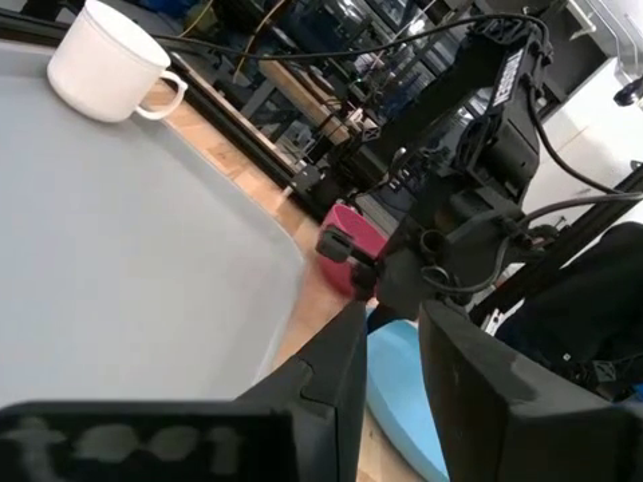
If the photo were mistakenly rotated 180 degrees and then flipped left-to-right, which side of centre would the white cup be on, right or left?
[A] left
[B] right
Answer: [A]
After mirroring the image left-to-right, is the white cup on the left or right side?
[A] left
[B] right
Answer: [B]
